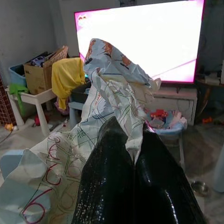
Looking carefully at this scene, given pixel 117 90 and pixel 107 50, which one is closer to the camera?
pixel 117 90

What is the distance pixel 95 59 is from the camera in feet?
0.35

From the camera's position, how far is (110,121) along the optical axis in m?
0.07

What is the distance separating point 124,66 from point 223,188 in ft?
3.67

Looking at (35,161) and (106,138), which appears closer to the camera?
(106,138)

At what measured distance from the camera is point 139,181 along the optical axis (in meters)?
0.06

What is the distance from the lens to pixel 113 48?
108mm

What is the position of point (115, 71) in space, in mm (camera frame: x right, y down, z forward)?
(2, -22, 101)

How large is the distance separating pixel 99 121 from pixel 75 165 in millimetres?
27

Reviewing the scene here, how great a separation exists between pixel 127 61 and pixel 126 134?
0.06 meters

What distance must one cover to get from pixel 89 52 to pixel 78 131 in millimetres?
48

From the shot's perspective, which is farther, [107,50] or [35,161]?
[107,50]

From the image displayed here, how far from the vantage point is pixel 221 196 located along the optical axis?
3.230 feet

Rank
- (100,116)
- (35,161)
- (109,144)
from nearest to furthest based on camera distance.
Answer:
1. (109,144)
2. (35,161)
3. (100,116)

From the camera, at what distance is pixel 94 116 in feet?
0.35

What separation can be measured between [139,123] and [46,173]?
0.05m

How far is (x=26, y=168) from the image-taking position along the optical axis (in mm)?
81

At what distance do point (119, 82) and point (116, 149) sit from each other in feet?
0.12

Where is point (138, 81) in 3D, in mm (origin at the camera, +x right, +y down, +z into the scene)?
(15, -18, 107)

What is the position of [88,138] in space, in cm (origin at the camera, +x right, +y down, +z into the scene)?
(-1.3, 1.4, 10.3)

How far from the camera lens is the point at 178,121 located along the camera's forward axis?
1.17 meters

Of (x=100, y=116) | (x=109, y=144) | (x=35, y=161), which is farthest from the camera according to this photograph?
(x=100, y=116)

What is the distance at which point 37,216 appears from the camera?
6.5cm
